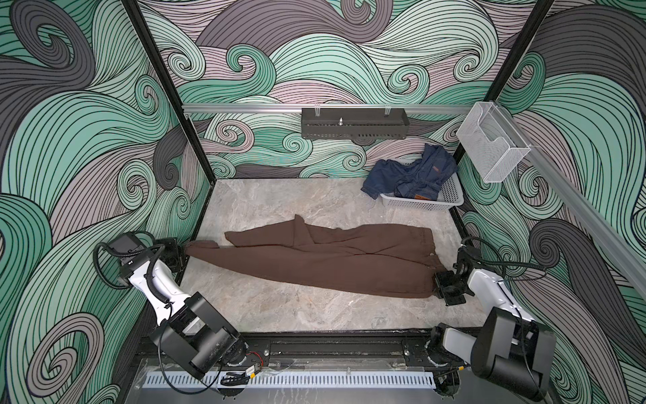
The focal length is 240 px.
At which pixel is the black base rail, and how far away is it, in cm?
(260, 344), 76.7 cm
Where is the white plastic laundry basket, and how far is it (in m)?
(451, 194), 1.105 m
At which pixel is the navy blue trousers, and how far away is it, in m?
(421, 178), 1.161 m
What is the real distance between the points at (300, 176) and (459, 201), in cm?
74.5
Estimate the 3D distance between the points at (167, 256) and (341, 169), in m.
0.850
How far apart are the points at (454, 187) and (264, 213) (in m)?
0.868
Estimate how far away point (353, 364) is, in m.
0.730
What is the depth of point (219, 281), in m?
0.901
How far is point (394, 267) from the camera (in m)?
0.918
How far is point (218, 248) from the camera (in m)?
0.965
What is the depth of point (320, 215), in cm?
110.5
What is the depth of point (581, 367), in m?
0.633
